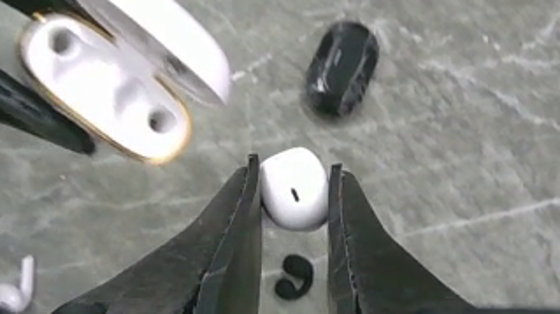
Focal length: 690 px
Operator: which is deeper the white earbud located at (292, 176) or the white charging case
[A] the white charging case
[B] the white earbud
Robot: A
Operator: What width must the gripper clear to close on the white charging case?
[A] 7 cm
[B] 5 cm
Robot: B
